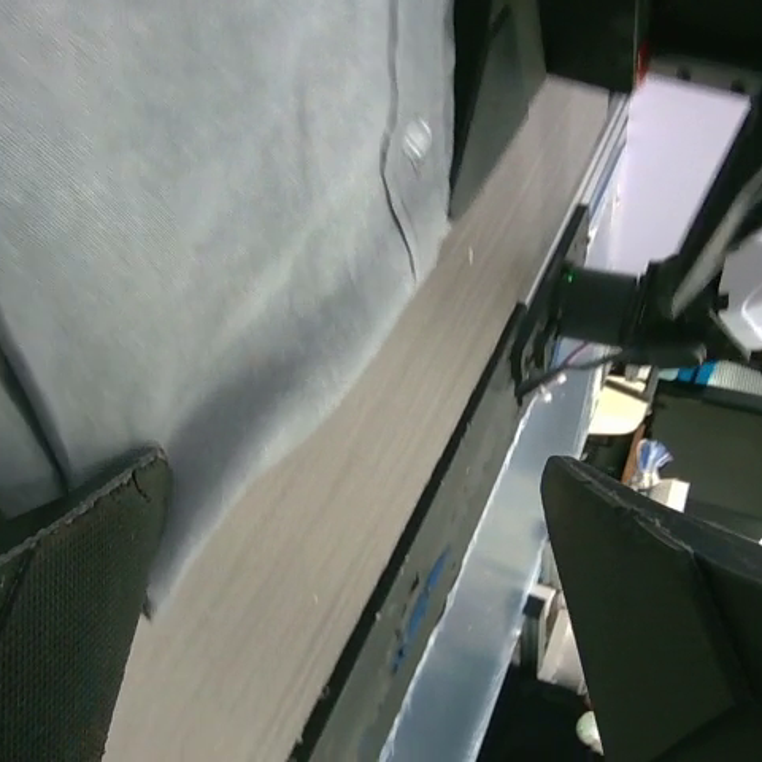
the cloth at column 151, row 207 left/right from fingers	Left by 4.4 cm.
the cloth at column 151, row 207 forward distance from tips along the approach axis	3.2 cm.
